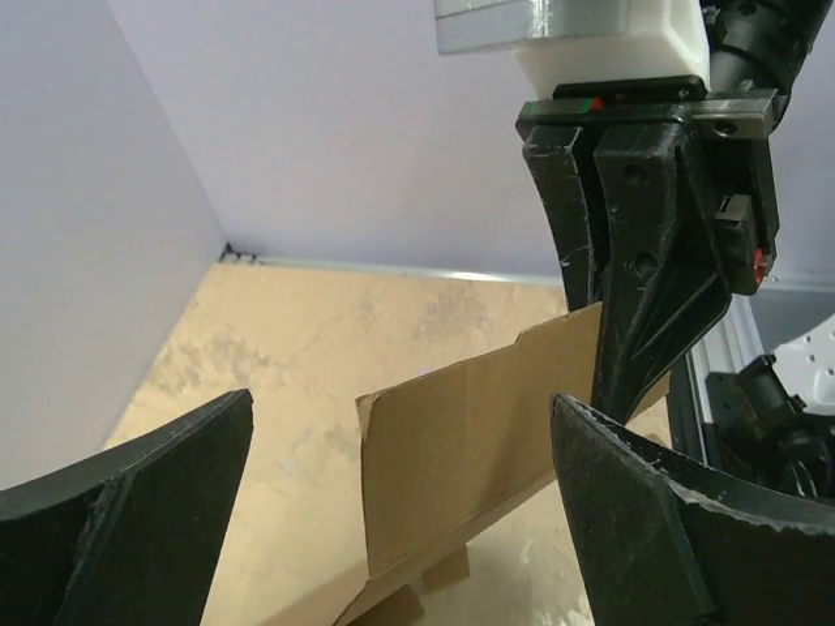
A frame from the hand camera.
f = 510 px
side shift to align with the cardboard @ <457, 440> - right 1.8cm
